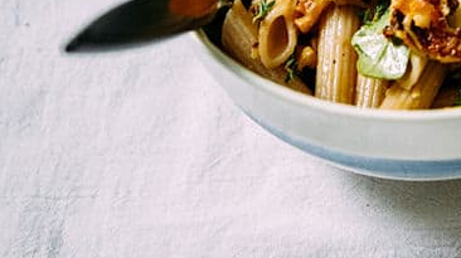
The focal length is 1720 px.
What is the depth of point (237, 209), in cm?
51.6
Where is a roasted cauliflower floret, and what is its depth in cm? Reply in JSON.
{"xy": [457, 11], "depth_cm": 47.3}
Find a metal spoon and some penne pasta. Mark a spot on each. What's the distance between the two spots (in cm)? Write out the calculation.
Metal spoon: pixel (150, 18), depth ≈ 45.9 cm
Penne pasta: pixel (336, 54), depth ≈ 48.7 cm
Offset across the image ≈ 5.1 cm
Depth offset = 48.7 - 45.9 = 2.8 cm
Distance = √(offset across the image² + depth offset²) = √(5.1² + 2.8²) = 5.8 cm
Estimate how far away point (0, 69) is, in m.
0.554
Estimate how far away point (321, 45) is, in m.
0.491
